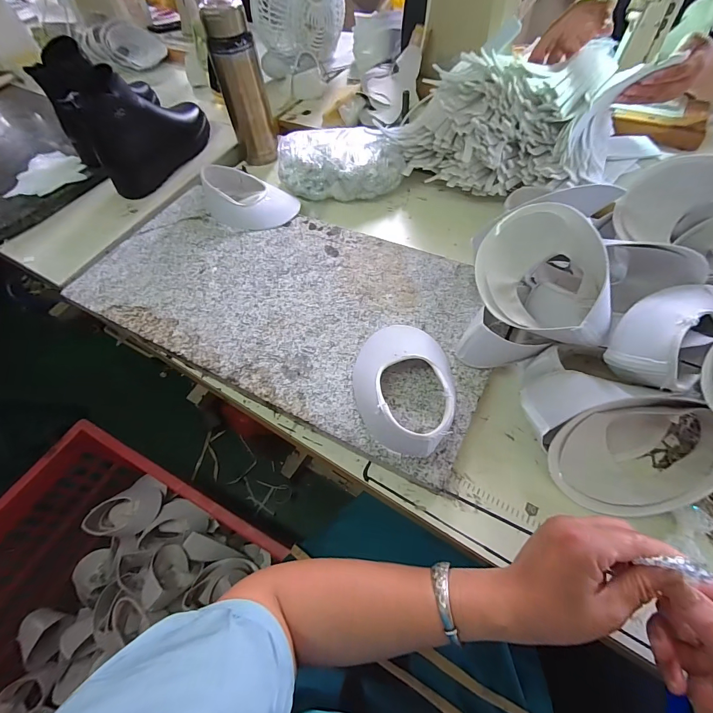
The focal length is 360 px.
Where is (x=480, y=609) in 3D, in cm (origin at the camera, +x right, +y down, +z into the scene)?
(9.2, 18.8, 26.5)

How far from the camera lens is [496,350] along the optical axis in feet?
1.262

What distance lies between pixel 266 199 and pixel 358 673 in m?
0.635

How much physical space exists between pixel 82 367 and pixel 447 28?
1.763 metres

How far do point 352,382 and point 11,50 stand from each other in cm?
134.7

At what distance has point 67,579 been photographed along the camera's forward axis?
838mm

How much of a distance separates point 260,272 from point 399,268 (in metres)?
0.201

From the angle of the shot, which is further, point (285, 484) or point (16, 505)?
point (285, 484)

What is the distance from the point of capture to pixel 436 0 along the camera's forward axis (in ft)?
2.251

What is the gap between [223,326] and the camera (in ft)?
1.543

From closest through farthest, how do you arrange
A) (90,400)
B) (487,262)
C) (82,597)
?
1. (487,262)
2. (82,597)
3. (90,400)

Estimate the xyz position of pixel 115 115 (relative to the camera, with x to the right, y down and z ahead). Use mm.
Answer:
(-383, -382, 567)

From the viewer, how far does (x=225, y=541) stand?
2.891ft

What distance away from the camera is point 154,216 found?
61.5 centimetres

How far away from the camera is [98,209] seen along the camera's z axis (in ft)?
2.113

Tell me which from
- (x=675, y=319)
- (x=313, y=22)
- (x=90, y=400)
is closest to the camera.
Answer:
(x=675, y=319)

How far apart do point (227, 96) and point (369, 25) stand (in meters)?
0.431

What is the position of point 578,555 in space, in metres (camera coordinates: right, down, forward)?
(0.153, 0.137, 0.246)

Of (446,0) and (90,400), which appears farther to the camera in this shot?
(90,400)

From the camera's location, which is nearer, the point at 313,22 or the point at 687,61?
the point at 687,61

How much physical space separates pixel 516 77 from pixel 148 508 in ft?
3.662

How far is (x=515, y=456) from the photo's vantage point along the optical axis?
0.377 meters

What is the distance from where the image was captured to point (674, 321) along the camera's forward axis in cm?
30.2
